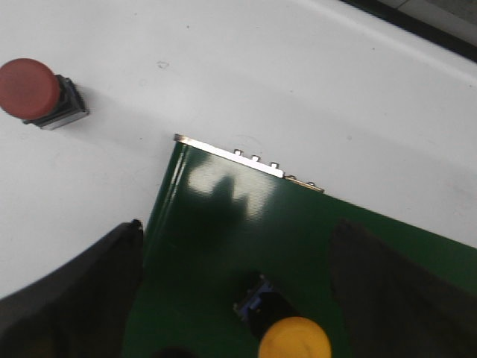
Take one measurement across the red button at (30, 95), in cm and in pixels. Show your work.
Actual size ≈ 3.7 cm
Edges: (30, 59), (30, 119)
Size in the image = 119 − 59 = 60 px
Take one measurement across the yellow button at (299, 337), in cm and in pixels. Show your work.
Actual size ≈ 3.4 cm
Edges: (263, 337), (327, 337)
Size in the image = 327 − 263 = 64 px
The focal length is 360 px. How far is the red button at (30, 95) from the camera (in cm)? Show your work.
Depth = focal length × actual size / size in the image = 360 × 3.7 / 60 = 22.2 cm
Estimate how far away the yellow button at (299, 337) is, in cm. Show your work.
Depth = focal length × actual size / size in the image = 360 × 3.4 / 64 = 19.1 cm
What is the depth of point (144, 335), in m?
0.24
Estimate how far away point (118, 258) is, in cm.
10.1
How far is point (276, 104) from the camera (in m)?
0.33
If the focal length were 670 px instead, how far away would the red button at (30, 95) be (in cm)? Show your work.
Depth = focal length × actual size / size in the image = 670 × 3.7 / 60 = 41.3 cm
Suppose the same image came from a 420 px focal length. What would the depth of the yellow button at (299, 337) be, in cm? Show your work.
Depth = focal length × actual size / size in the image = 420 × 3.4 / 64 = 22.3 cm
